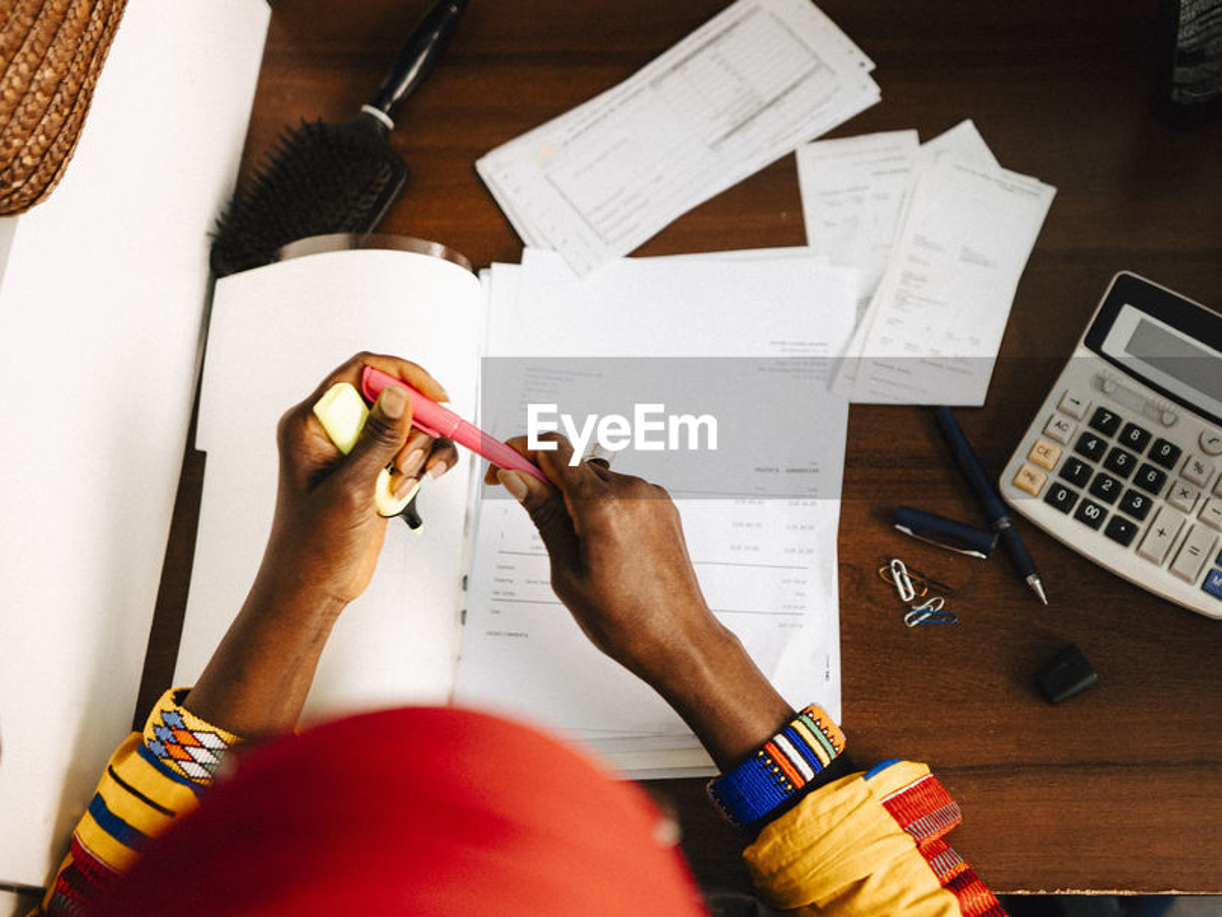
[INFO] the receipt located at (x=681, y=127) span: 25.3 cm.
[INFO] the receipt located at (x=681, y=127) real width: 9.6 cm.
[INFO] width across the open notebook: 37.7 cm.
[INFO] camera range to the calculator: 84.4 cm.
